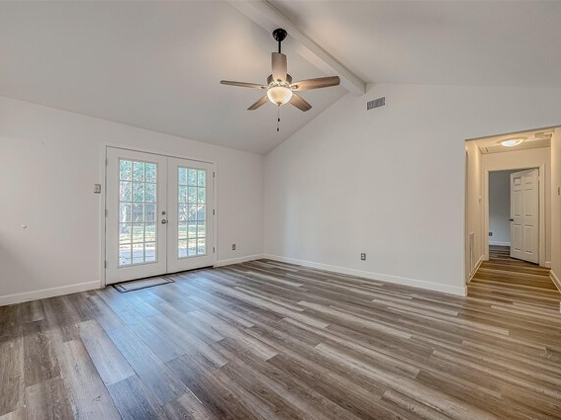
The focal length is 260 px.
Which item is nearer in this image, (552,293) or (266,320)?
(266,320)

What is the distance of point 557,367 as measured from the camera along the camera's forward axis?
6.71ft

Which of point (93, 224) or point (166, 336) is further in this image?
point (93, 224)

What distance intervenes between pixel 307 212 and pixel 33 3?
182 inches

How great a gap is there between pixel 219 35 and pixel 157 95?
4.34 ft

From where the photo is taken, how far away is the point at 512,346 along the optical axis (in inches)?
92.0

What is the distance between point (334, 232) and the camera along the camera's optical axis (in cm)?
494

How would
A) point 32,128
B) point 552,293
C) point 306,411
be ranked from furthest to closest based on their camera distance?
point 552,293 > point 32,128 > point 306,411

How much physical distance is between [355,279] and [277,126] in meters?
3.21

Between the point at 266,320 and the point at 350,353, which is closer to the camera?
the point at 350,353

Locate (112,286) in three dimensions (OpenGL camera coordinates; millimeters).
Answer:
(-2625, -1184, -3833)

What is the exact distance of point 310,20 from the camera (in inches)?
107

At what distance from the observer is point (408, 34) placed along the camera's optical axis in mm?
2663

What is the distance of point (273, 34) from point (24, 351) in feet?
12.6

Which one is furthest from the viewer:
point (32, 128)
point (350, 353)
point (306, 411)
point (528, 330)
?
point (32, 128)

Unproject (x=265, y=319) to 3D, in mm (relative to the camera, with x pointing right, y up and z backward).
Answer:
(-169, -1188, -2759)

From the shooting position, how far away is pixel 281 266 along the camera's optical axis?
536cm

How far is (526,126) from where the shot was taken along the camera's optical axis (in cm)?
324

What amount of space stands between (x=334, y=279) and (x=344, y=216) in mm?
1152

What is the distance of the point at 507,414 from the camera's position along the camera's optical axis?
1560mm

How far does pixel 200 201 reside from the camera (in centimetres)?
510

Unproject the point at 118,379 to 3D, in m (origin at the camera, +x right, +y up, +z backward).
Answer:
(-1.14, -1.19, -1.72)

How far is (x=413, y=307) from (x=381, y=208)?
5.59ft
